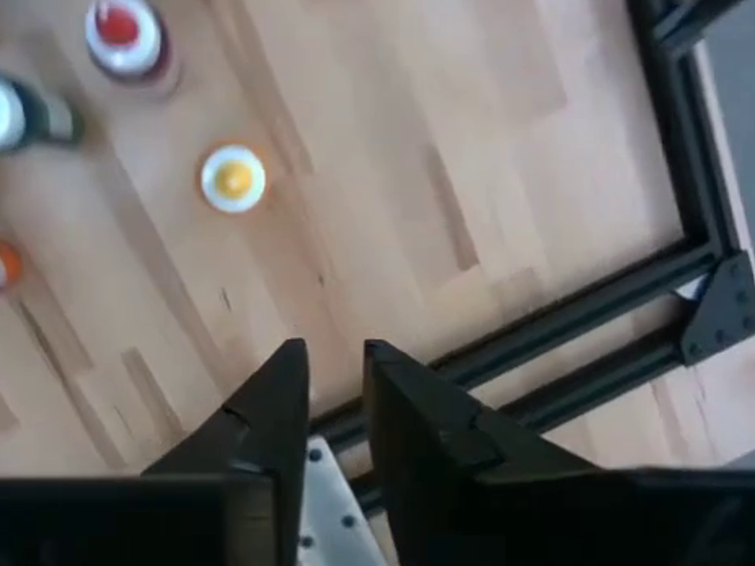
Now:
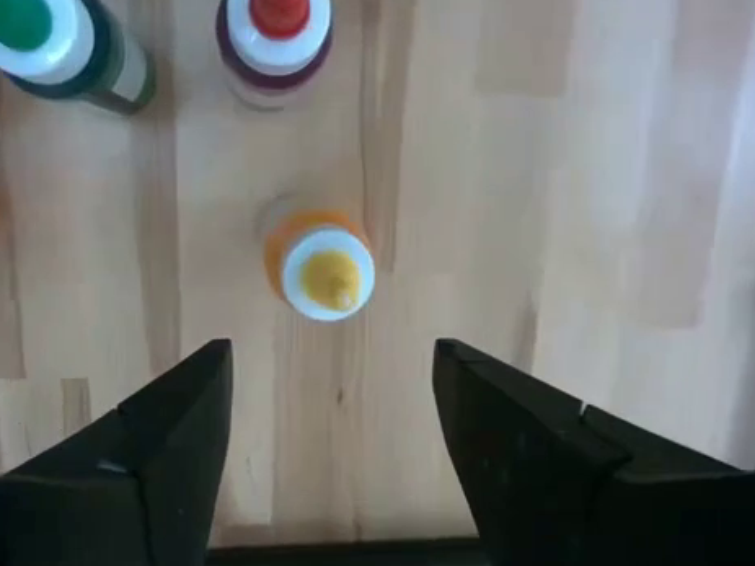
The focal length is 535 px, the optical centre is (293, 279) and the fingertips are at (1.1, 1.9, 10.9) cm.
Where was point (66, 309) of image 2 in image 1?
[97, 303]
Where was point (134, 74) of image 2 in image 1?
[62, 116]
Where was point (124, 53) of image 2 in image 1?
[46, 104]
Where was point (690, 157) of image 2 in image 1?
out of view
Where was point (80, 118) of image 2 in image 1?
[41, 165]
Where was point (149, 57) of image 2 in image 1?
[68, 100]
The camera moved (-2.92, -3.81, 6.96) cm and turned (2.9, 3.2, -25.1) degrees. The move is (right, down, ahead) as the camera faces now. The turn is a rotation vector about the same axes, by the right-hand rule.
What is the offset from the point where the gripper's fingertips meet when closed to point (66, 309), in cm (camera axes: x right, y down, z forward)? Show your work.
In image 1: (97, 303)
Lens distortion: small
Without the rotation = (97, 303) rotated by (-2.9, -3.2, 25.1) degrees = (66, 236)
Disparity in y = 236 − 309 = -73 px
Pixels from centre = 236 − 279 = -43 px
Depth = (focal length × move down − pixels from centre × move ahead) / disparity = (535 × (-3.81) − (-43) × 6.96) / (-73) = (-2038.35 − (-299.28)) / (-73) = -1739.07 / (-73) = 23.8 cm
Right of the camera = (x − centre x) × depth / focal length = (66 − 293) × 23.8 / 535 = -10.1 cm
Down from the camera = (y − centre y) × depth / focal length = (309 − 279) × 23.8 / 535 = 1.3 cm
From the fingertips = (right, down, depth) − fingertips = (-10.1, 1.3, 23.8) − (1.1, 1.9, 10.9) = (-11.2, -0.6, 12.9) cm
Would the fingertips close on that exact spot? no
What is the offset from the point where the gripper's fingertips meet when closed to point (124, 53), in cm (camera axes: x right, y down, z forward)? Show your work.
In image 1: (46, 104)
Lens distortion: small, but the point shifts too little to triangulate reliably
Depth ≈ 16.9 cm
Right of the camera = (x − centre x) × depth / focal length = (124 − 293) × 16.9 / 535 = -5.3 cm
Down from the camera = (y − centre y) × depth / focal length = (53 − 279) × 16.9 / 535 = -7.1 cm
From the fingertips = (right, down, depth) − fingertips = (-5.3, -7.1, 16.9) − (1.1, 1.9, 10.9) = (-6.4, -9.0, 6.0) cm
Would the fingertips close on that exact spot? no
